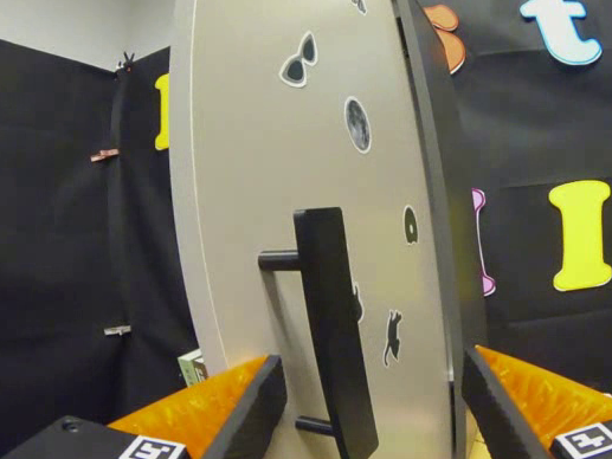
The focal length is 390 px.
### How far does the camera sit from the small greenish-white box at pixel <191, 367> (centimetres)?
83.7

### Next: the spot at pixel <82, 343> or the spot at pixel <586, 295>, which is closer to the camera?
spot at pixel <586, 295>

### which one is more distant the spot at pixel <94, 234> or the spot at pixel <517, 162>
spot at pixel <94, 234>

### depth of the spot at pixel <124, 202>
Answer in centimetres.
134.4

